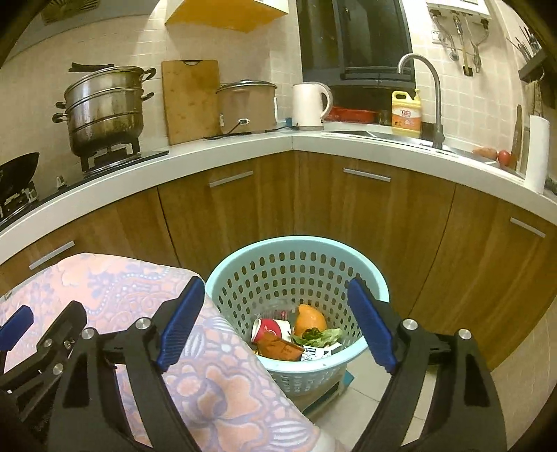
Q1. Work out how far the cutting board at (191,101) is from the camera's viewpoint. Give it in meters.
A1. It's 0.850 m away.

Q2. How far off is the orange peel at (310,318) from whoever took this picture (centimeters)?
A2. Estimated at 41.3 cm.

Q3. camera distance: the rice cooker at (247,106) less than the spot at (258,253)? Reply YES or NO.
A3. NO.

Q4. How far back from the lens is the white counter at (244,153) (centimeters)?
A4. It's about 54.7 cm away.

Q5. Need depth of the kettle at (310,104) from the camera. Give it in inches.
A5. Approximately 33.7 in.

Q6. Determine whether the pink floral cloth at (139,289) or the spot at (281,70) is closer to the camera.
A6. the pink floral cloth at (139,289)

